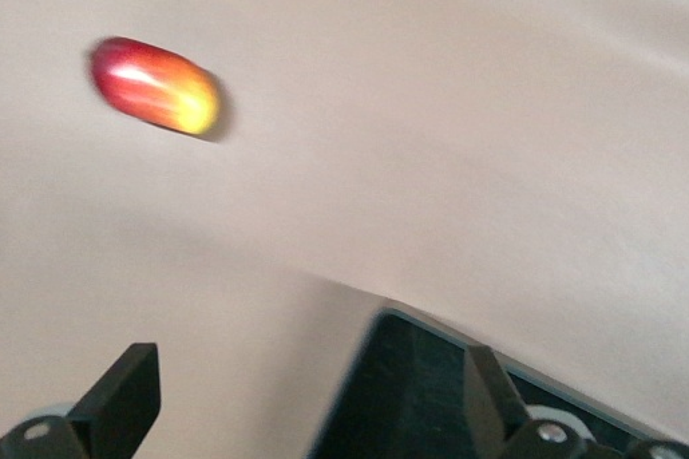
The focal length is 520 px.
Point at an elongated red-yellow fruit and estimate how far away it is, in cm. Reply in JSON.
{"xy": [145, 80], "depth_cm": 42.7}
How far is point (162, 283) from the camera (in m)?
0.471
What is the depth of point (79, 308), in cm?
47.6
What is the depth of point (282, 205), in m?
0.465
